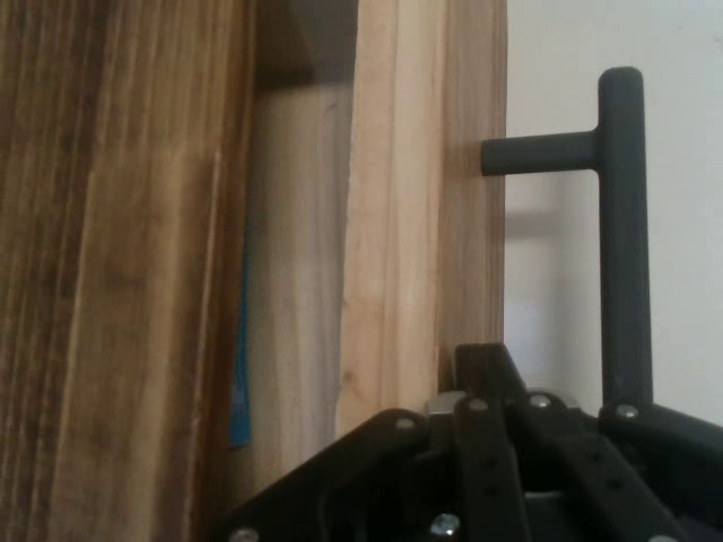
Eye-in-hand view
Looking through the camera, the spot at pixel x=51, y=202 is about 9.5 inches away.
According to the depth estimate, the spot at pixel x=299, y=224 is 12.5 inches from the camera.
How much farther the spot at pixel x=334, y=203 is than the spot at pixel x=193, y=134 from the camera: 3.6 inches.
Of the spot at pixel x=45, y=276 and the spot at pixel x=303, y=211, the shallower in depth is the spot at pixel x=45, y=276.
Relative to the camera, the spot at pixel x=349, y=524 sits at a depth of 4.6 inches.
